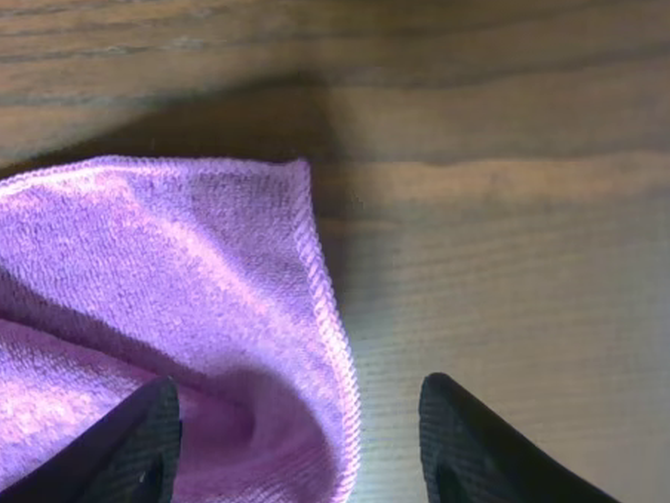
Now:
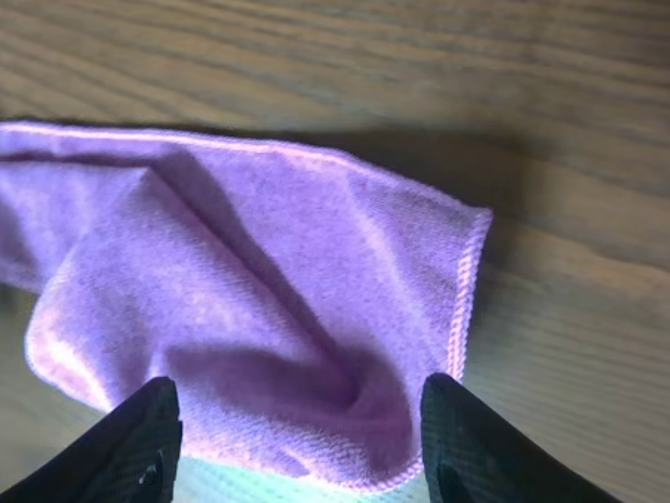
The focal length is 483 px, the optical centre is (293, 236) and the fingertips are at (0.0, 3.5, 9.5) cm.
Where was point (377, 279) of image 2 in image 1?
[220, 287]
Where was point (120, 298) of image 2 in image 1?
out of view
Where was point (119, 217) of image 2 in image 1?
out of view
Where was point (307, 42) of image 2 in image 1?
[16, 35]
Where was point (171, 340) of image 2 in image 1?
[2, 471]
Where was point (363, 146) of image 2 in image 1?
[136, 139]
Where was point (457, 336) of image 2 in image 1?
[326, 322]
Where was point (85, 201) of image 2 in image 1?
out of view
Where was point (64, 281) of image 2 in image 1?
out of view
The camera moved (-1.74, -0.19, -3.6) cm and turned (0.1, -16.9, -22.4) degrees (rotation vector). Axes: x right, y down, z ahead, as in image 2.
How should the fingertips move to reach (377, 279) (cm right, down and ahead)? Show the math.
In image 1: (220, 287)
Lens distortion: small
Without the rotation = (220, 287) rotated by (-0.1, 16.9, 22.4) degrees = (346, 284)
Disparity in x = 346 - 377 = -31 px
Pixels from centre = 346 - 293 = 53 px
Depth = (focal length * move right - pixels from centre * move ahead) / disparity = (483 * (-1.74) - 53 * (-3.6)) / (-31) = (-840.42 - (-190.8)) / (-31) = -649.62 / (-31) = 21.0 cm
Right of the camera = (x - centre x) * depth / focal length = (377 - 293) * 21.0 / 483 = 3.7 cm
Down from the camera = (y - centre y) * depth / focal length = (279 - 236) * 21.0 / 483 = 1.9 cm
Offset = (right, down, depth) - fingertips = (3.7, 1.9, 21.0) - (0.0, 3.5, 9.5) = (3.7, -1.6, 11.5) cm
Between the fingers? no
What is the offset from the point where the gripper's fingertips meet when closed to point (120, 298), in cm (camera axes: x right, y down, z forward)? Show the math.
In image 1: out of view, so can't triangulate
Depth by eye ~ 23.0 cm
Right of the camera = (x - centre x) * depth / focal length = (120 - 293) * 23.0 / 483 = -8.2 cm
Down from the camera = (y - centre y) * depth / focal length = (298 - 236) * 23.0 / 483 = 3.0 cm
Offset = (right, down, depth) - fingertips = (-8.2, 3.0, 23.0) - (0.0, 3.5, 9.5) = (-8.2, -0.5, 13.5) cm
Between the fingers? no
